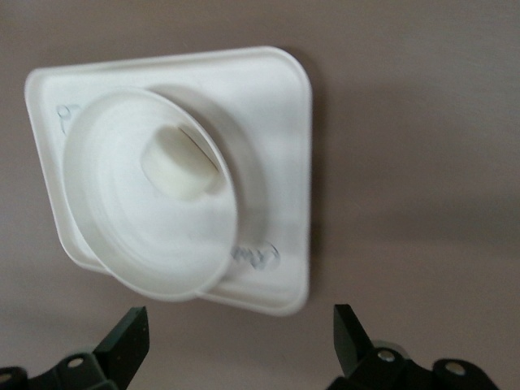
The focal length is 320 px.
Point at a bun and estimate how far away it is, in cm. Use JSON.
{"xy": [183, 166], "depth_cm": 27.6}
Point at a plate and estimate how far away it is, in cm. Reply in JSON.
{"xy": [139, 227], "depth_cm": 33.7}
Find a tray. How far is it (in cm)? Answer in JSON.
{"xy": [276, 162], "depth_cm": 25.4}
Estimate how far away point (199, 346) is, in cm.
36.2
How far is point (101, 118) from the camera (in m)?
0.303
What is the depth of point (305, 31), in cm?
21.9
